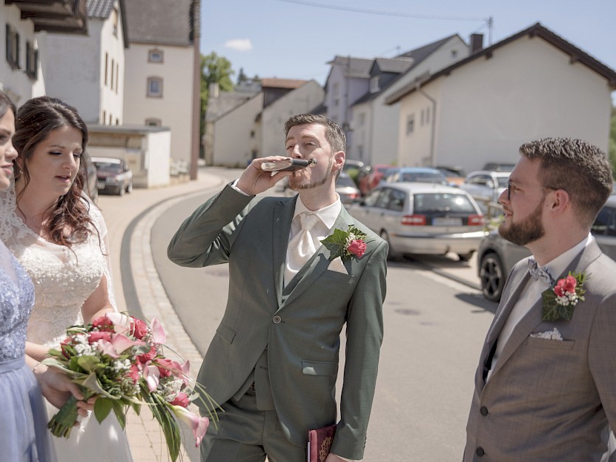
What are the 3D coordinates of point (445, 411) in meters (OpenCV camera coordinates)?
(1.21, 1.60, 6.32)

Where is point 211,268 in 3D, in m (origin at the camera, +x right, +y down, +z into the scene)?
(-1.89, 0.74, 14.09)

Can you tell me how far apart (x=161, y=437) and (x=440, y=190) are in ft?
37.1

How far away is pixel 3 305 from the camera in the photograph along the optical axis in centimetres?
233

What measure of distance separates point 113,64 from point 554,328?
44931 millimetres

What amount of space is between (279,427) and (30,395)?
0.97 meters

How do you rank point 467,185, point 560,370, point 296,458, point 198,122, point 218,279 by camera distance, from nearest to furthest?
1. point 560,370
2. point 296,458
3. point 218,279
4. point 467,185
5. point 198,122

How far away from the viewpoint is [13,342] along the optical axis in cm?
242

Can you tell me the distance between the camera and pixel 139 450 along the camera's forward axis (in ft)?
16.2

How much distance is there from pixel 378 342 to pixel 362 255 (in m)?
0.37

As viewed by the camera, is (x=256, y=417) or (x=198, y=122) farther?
(x=198, y=122)

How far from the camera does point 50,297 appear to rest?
127 inches

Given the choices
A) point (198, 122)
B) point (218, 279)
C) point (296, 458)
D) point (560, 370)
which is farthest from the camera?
point (198, 122)

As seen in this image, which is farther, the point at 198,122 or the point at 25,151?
the point at 198,122

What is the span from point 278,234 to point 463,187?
81.2 feet

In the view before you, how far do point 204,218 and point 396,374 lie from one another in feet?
15.9

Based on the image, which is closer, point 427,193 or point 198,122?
point 427,193

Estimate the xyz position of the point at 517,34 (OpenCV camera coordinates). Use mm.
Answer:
(10638, -9962, 36178)

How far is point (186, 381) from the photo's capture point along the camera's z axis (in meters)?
2.64

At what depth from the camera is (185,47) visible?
52.8 meters

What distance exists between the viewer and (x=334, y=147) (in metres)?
3.21

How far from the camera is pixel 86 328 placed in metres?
2.69

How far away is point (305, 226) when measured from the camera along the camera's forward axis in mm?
3163
